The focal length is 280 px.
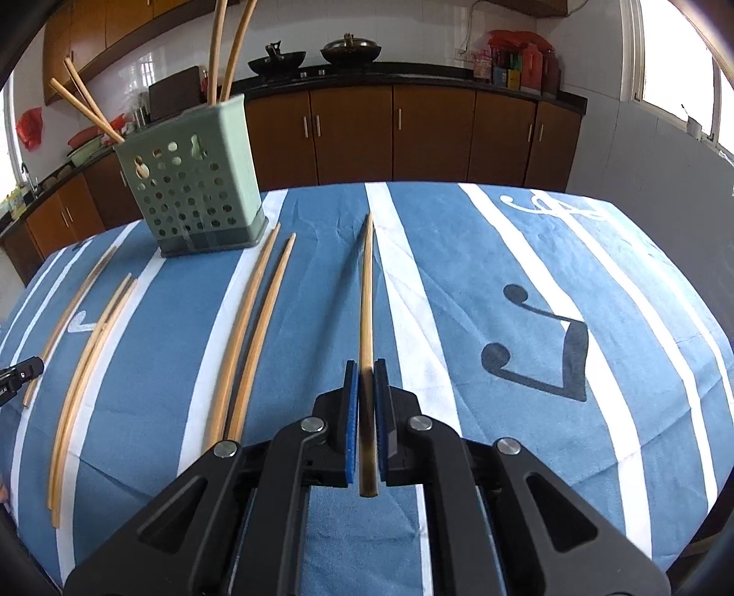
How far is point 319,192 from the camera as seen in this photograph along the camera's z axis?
34.0cm

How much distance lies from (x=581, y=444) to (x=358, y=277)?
20.1 cm

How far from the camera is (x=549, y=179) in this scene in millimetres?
1360

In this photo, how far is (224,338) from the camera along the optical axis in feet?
0.594

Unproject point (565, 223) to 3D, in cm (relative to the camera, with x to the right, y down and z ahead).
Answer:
(26.4, -9.9, 29.9)

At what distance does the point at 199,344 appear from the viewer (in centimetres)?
17.7

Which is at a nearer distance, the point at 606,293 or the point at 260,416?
the point at 260,416

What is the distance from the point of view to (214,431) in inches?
5.08

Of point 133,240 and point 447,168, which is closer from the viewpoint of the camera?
point 133,240

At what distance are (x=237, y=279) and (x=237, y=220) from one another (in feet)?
0.194

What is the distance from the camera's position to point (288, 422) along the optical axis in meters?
0.140

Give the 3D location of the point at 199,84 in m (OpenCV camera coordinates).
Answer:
(-1.067, -1.361, 1.175)

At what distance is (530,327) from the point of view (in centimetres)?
18.1

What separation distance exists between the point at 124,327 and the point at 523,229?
0.421 m

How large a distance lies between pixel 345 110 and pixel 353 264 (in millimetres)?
1193

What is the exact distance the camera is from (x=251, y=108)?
101.3cm

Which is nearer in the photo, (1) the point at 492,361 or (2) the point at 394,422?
(2) the point at 394,422

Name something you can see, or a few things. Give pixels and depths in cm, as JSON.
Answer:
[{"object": "dark note", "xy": [575, 359], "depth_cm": 15.8}]
